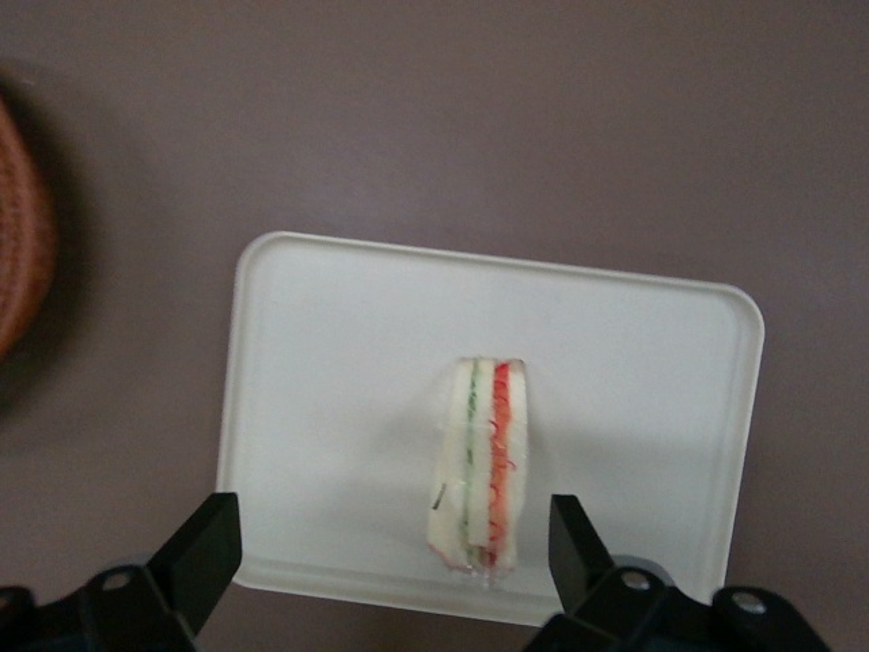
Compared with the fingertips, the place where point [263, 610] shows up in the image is lower.
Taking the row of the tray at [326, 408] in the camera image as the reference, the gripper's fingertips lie below it.
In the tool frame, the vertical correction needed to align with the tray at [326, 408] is 4.1 cm down.
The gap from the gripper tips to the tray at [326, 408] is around 23.7 cm.
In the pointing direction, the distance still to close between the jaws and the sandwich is 18.8 cm.
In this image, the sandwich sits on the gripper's right.
